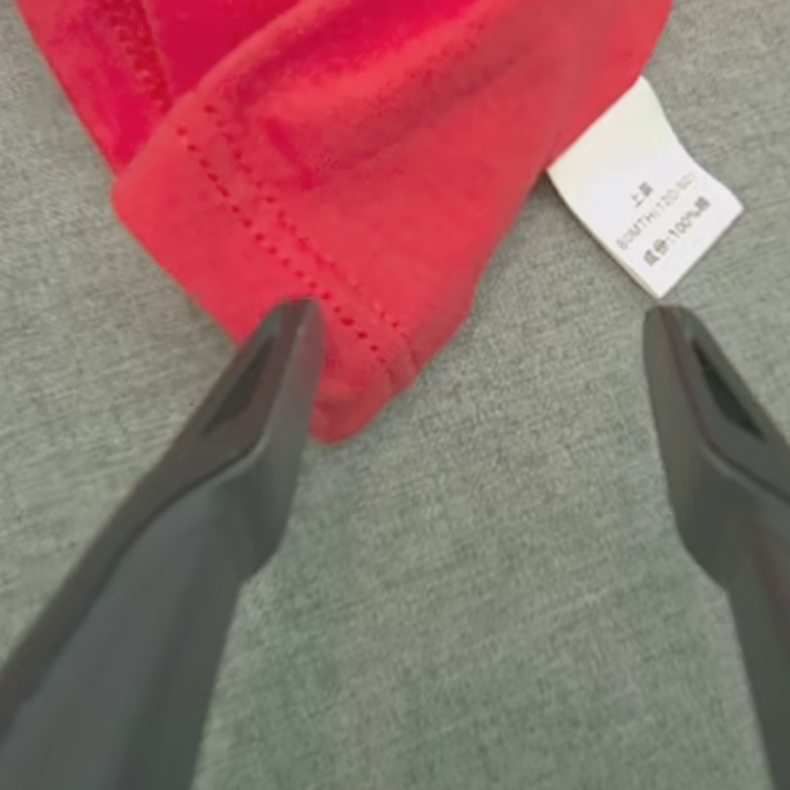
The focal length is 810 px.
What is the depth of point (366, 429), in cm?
12.9
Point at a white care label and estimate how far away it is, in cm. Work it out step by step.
Pixel: (654, 207)
Edges: (590, 128), (706, 249)
Size in pixels = √((706 - 590)² + (249 - 128)²) = 168 px
Real size ≈ 3.0 cm
Depth = focal length × real size / size in pixels = 810 × 3.0 / 168 = 14.5 cm
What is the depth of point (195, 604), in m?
0.071
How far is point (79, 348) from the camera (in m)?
0.125
